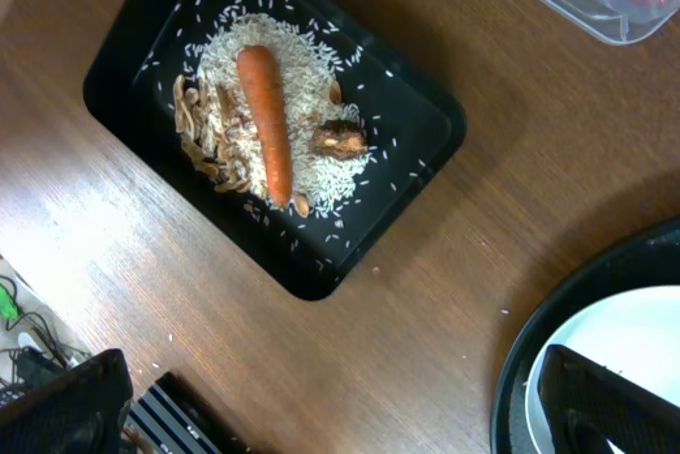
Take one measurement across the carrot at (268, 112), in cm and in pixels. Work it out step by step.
True size ≈ 11.9 cm
Edges: (252, 46), (290, 198)
Size in pixels = √((290 - 252)² + (198 - 46)²) = 157 px
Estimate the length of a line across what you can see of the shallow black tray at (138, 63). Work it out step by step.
True size ≈ 19.5 cm
Edges: (183, 196), (344, 14)
Size in pixels = √((344 - 183)² + (196 - 14)²) = 243 px
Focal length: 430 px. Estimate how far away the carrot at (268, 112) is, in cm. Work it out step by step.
Depth = focal length · true size / size in pixels = 430 · 11.9 / 157 = 32.6 cm
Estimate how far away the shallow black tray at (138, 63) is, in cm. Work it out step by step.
Depth = focal length · true size / size in pixels = 430 · 19.5 / 243 = 34.5 cm
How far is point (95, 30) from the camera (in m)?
0.383
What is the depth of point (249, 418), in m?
0.411
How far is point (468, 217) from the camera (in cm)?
32.9
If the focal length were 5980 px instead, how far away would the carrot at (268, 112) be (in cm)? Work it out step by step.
Depth = focal length · true size / size in pixels = 5980 · 11.9 / 157 = 453.3 cm
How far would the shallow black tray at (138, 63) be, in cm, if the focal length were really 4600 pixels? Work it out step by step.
Depth = focal length · true size / size in pixels = 4600 · 19.5 / 243 = 369.1 cm
